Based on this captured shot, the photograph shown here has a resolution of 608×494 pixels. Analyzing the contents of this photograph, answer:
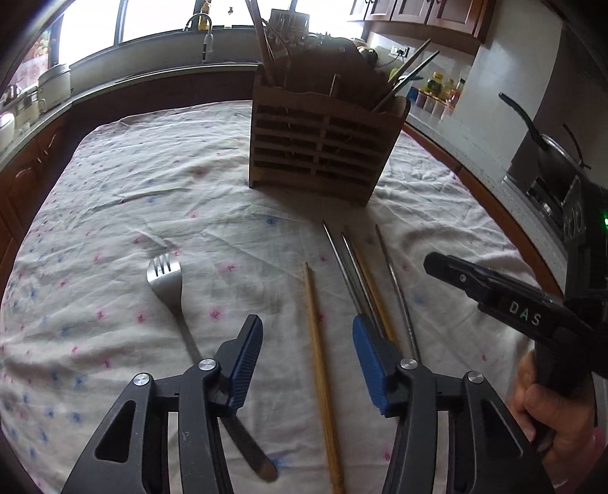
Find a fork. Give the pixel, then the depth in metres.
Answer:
[167, 281], 0.156 metres

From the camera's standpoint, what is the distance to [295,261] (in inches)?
8.17

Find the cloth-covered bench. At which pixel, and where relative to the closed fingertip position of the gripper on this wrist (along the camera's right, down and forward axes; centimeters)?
[113, 182], offset (-24.9, -13.5, 8.7)

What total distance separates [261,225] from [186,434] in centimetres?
19.8

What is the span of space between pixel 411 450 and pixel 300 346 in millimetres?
124

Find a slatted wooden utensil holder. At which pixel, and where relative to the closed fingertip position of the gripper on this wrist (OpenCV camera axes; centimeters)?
(323, 151), offset (1.8, -15.1, 10.4)

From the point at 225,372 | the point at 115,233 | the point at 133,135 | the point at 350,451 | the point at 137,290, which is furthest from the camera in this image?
the point at 133,135

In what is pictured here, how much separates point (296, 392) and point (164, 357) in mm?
94

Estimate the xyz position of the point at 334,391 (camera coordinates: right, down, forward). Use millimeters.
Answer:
(19, 90, 144)

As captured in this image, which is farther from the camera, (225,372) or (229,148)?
(229,148)

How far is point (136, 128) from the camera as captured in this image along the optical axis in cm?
31.8

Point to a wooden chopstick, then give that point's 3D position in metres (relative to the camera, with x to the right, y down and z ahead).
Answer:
(318, 353), at (0.008, 0.065, 0.157)

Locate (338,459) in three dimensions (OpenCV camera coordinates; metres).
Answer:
(0.021, 0.130, 0.113)

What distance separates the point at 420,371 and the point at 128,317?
190 millimetres

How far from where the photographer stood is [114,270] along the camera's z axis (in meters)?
0.157

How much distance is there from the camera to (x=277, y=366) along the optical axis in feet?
0.485

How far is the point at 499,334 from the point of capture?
184mm

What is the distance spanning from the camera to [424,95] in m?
0.871

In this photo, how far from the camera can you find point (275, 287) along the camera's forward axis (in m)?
0.187

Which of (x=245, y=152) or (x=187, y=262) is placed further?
(x=245, y=152)

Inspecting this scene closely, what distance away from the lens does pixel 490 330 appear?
18.6 centimetres
